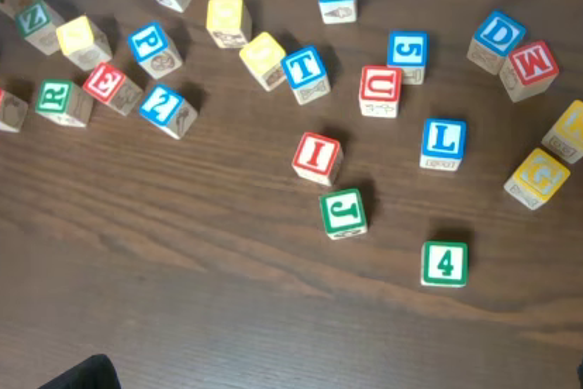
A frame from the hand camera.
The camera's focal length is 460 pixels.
Edge to edge, how wide is the block at pixel column 541, row 174? Roughly is fine.
0.03m.
The block at pixel column 541, row 174 — depth?
a: 0.33m
b: 0.58m
a
